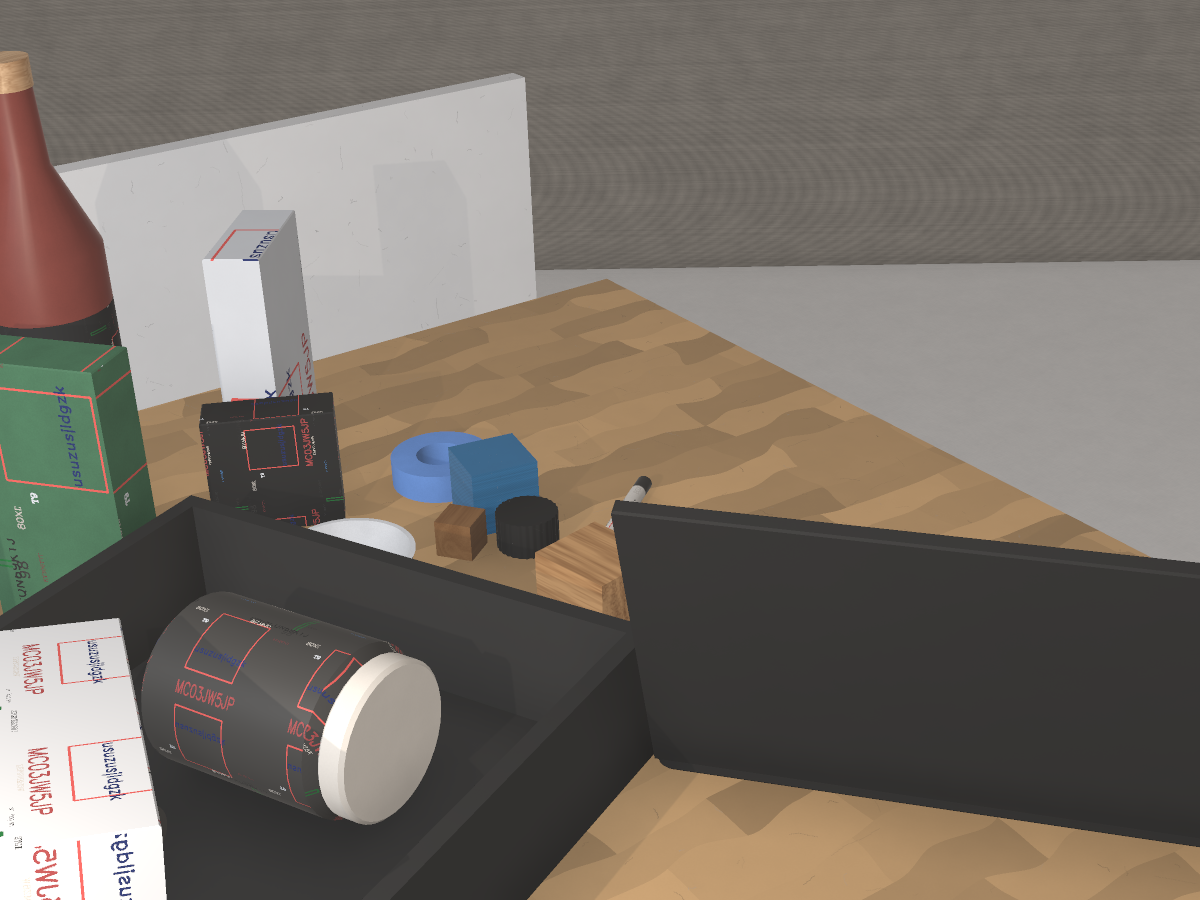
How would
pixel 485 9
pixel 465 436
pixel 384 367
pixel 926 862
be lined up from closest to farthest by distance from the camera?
1. pixel 926 862
2. pixel 465 436
3. pixel 384 367
4. pixel 485 9

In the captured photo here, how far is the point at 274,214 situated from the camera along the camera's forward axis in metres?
1.108

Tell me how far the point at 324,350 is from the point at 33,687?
0.799 meters

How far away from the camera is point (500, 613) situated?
0.870 m

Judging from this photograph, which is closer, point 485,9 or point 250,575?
point 250,575

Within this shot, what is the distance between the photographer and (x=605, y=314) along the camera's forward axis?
1.381 meters

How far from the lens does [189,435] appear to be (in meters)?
1.209

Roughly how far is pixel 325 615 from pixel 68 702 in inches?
10.28

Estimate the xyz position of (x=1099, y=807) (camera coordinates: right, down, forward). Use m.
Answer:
(0.231, 0.165, 0.787)

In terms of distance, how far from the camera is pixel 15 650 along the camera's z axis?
739 millimetres

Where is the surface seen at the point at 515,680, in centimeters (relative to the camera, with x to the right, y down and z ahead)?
(-4.4, 12.0, 88.5)

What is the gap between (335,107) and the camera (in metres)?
3.845

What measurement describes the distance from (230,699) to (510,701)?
0.160 metres

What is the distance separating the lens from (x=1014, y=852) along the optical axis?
2.600ft

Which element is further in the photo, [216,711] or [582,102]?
[582,102]

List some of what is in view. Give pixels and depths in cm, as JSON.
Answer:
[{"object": "cap", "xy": [526, 526], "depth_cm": 103.2}]

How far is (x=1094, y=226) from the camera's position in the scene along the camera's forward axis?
3901 millimetres

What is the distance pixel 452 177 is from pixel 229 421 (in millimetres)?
503
